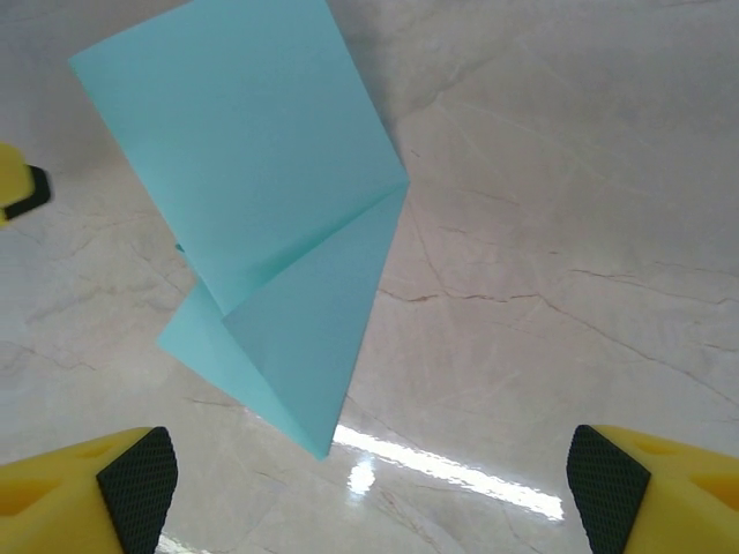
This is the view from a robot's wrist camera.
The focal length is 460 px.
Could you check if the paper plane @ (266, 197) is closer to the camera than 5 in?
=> No
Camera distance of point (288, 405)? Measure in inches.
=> Roughly 7.7 in.
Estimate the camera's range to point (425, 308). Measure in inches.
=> Its depth is about 7.6 in.
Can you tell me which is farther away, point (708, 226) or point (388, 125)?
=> My answer is point (388, 125).
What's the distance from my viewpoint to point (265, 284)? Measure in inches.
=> The depth is 7.3 in.
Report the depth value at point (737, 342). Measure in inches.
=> The camera is 6.1 in from point (737, 342).
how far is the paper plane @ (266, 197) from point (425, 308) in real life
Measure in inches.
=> About 3.1 in.
